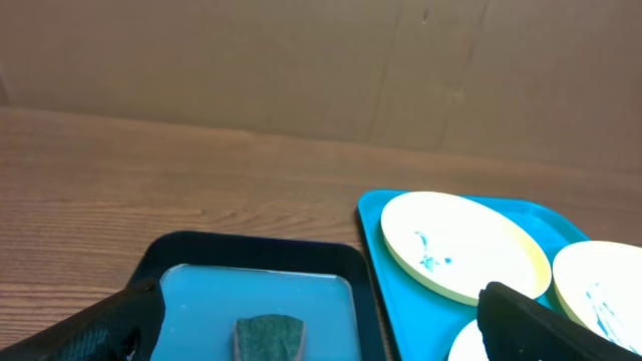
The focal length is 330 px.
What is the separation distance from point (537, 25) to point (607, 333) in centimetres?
48.6

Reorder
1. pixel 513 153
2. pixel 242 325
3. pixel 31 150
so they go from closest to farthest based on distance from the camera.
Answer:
pixel 242 325, pixel 31 150, pixel 513 153

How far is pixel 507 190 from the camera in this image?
0.545 m

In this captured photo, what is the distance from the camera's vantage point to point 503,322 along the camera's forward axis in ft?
0.276

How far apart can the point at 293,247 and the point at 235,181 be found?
0.196m

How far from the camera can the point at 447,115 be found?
2.037 feet

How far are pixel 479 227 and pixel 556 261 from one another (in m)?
0.089

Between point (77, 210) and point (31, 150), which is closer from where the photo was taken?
point (77, 210)

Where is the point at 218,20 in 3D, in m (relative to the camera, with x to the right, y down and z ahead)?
(-0.167, -0.258, 0.518)

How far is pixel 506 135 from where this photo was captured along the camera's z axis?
64.8 centimetres

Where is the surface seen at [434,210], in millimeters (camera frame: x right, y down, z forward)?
(151, 38, 436)

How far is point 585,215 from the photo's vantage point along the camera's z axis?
1.662 ft

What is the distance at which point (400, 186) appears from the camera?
0.508 metres

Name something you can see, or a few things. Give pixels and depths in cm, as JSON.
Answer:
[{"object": "tray", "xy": [376, 250], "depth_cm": 36.4}, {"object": "back plate", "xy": [461, 246], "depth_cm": 38.5}, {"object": "dark green sponge", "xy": [268, 336], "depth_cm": 23.1}]

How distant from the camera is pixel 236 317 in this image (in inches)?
10.40

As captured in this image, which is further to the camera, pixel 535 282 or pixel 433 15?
pixel 433 15

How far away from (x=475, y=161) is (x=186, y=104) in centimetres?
55.7

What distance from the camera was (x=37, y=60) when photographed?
53.2cm
